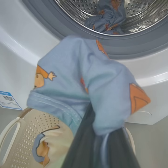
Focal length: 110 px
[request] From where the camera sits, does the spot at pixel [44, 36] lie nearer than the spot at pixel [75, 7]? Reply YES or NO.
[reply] YES
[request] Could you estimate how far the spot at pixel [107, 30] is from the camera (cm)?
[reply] I'd estimate 38.6 cm.
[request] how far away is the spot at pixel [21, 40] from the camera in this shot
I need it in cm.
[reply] It's about 22.2 cm away.
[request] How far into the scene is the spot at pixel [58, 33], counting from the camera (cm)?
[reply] It's about 20.7 cm away.
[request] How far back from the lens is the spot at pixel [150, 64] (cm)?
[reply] That's 23.0 cm.
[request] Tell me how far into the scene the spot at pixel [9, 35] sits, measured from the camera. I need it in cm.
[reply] Somewhere near 21.4 cm.
